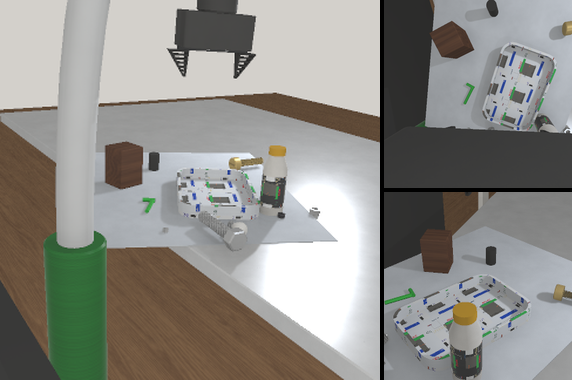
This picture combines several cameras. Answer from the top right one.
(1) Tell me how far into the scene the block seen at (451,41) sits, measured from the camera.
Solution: 292 millimeters.
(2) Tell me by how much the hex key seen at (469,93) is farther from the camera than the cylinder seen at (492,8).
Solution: 90 millimeters.
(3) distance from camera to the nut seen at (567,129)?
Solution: 328 millimeters.
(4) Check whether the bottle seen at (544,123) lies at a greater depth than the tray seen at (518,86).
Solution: No.
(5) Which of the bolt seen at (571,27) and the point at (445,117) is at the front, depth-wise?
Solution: The bolt seen at (571,27).
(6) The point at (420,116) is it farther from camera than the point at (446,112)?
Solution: Yes.
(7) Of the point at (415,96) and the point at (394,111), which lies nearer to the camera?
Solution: The point at (394,111).
